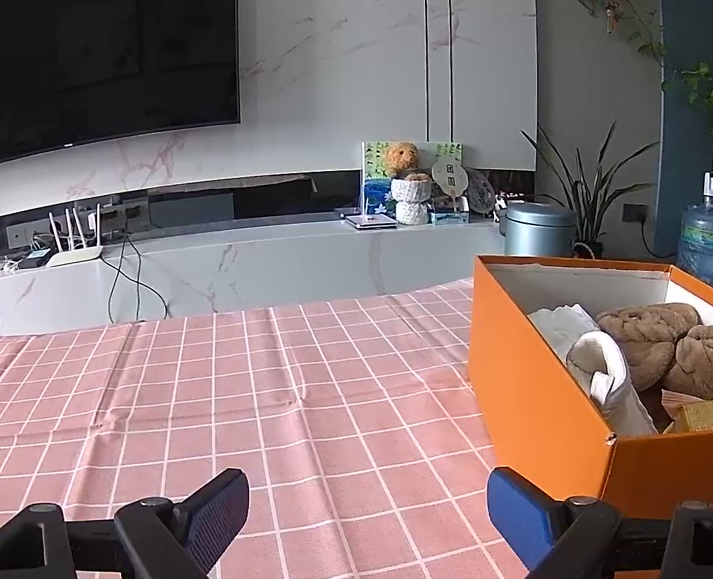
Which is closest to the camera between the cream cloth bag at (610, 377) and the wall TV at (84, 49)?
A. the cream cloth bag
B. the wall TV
A
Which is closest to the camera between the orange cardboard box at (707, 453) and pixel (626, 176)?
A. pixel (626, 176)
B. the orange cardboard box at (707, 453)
B
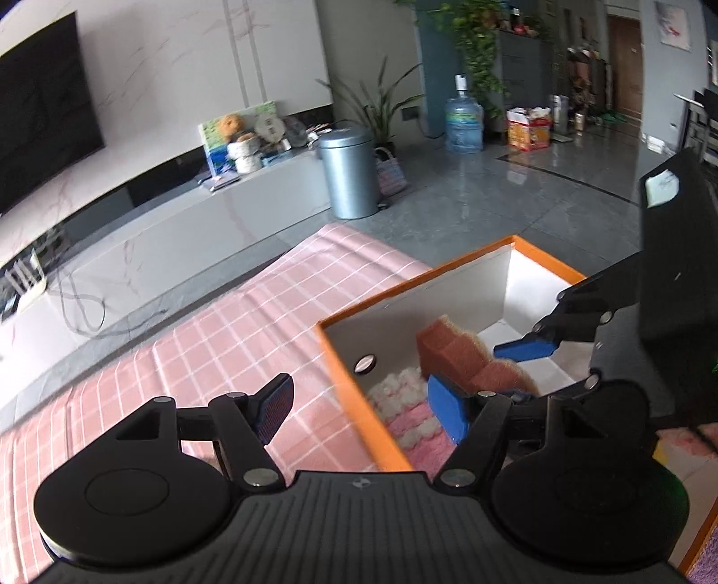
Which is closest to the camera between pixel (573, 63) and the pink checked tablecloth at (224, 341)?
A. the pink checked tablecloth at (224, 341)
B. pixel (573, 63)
A
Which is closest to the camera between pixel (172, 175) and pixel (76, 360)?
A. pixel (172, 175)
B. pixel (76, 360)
B
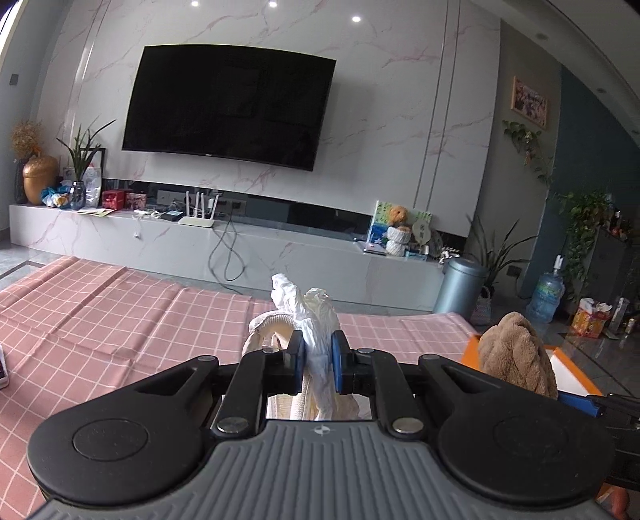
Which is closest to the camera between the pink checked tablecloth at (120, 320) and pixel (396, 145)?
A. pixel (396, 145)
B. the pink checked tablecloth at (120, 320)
B
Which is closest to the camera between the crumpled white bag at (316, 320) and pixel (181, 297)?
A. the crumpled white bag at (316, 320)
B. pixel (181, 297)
A
